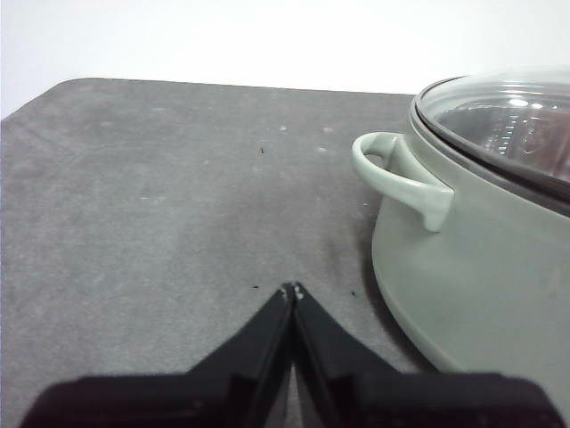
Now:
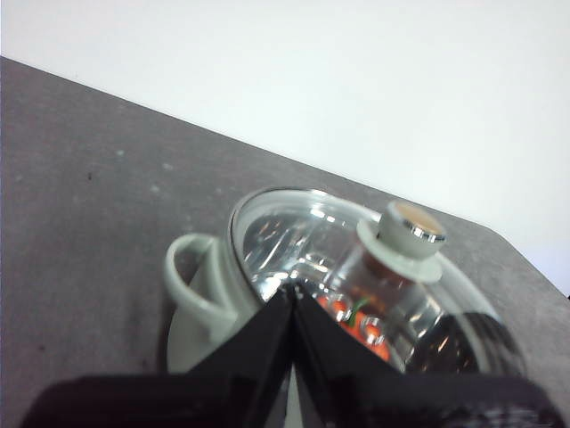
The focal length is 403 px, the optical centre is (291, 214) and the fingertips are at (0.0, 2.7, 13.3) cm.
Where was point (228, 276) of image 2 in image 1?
[430, 156]
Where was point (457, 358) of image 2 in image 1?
out of view
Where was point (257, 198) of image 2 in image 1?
[436, 90]
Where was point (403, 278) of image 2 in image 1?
out of view
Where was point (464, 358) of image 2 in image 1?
out of view
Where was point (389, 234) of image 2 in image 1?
out of view
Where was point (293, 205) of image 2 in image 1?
[486, 98]
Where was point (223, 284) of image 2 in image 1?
[426, 168]
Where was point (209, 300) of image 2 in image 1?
[415, 180]
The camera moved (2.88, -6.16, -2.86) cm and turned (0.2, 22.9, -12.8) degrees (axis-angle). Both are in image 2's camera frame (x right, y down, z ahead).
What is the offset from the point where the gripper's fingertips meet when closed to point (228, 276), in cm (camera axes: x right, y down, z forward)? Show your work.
In image 1: (430, 156)
Lens distortion: small
With the camera's turn undone = (430, 156) rotated by (-0.2, -22.9, 12.8) degrees = (274, 174)
Parallax in y = 174 - 276 = -102 px
Pixels from centre = 174 - 214 = -40 px
Depth = (focal length × move down - pixels from centre × move ahead) / parallax = (403 × (-6.16) - (-40) × (-2.86)) / (-102) = (-2482.48 - 114.4) / (-102) = -2596.88 / (-102) = 25.5 cm
Right of the camera = (x - centre x) × depth / focal length = (228 - 291) × 25.5 / 403 = -4.0 cm
Down from the camera = (y - centre y) × depth / focal length = (276 - 214) × 25.5 / 403 = 3.9 cm
From the fingertips = (right, down, depth) - fingertips = (-4.0, 3.9, 25.5) - (0.0, 2.7, 13.3) = (-4.0, 1.2, 12.2) cm
Would closing now pinch that exact spot? no
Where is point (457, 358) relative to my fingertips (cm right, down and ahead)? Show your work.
In image 1: out of view, so can't triangulate
Depth ≈ 32.3 cm
Right of the camera ≈ 13.1 cm
Down from the camera ≈ 11.5 cm
From the fingertips = (right, down, depth) - fingertips = (13.1, 11.5, 32.3) - (0.0, 2.7, 13.3) = (13.1, 8.8, 19.0) cm
Would closing now pinch that exact spot? no
